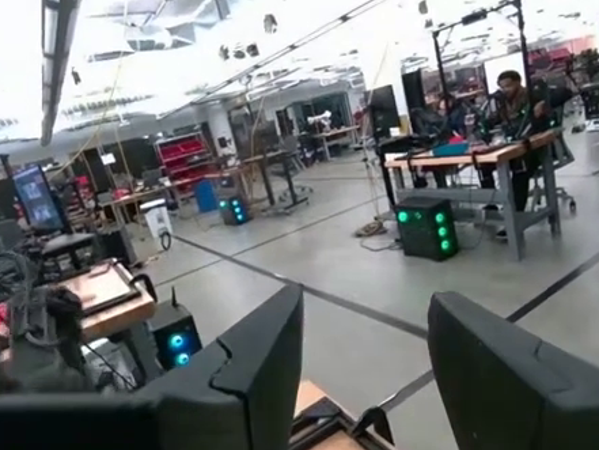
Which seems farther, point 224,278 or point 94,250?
point 224,278

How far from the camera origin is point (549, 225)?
12.068 feet

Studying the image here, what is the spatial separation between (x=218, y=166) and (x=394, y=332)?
4.320 metres

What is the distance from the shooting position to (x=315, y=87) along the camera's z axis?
6.323 metres

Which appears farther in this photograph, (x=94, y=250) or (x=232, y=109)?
(x=232, y=109)

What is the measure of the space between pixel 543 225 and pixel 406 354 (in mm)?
2100

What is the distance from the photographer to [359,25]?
5.651 metres

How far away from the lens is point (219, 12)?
18.130 ft

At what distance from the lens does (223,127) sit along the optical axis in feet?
20.628

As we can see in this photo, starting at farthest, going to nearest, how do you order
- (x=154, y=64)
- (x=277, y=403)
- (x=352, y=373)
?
(x=154, y=64)
(x=352, y=373)
(x=277, y=403)

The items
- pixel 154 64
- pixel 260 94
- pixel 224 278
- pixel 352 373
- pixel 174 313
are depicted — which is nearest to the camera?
pixel 352 373

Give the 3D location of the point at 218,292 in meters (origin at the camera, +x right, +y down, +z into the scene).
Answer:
(-0.757, 0.636, 4.194)

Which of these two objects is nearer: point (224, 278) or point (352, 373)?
point (352, 373)

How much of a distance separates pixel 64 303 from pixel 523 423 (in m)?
0.674

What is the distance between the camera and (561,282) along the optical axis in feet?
8.973

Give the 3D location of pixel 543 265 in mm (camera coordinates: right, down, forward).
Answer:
(1731, 288, 3005)

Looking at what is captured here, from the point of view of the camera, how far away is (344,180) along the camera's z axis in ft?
23.110

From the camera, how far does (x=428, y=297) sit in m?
3.029

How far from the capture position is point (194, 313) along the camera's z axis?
384.8 cm

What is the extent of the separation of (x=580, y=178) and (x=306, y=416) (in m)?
5.012

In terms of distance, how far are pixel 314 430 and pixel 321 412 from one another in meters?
0.042

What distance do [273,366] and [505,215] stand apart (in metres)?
3.444

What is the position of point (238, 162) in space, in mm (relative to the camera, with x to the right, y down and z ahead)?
(-859, -889, 6366)
